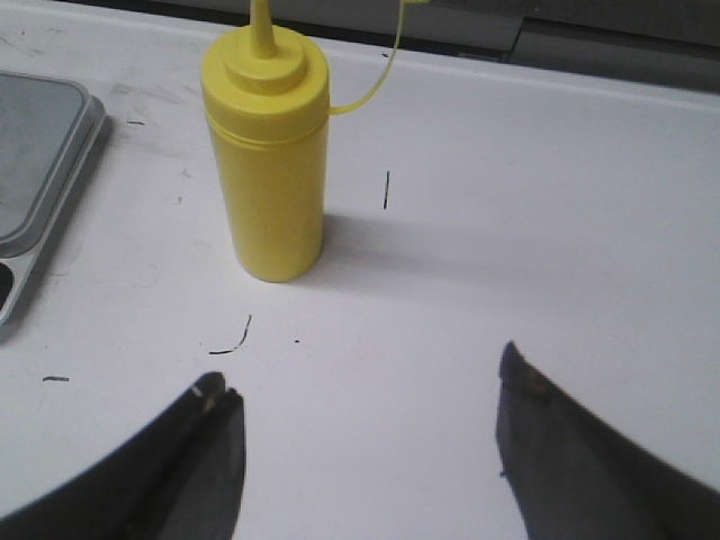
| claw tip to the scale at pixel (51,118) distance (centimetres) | 38 |
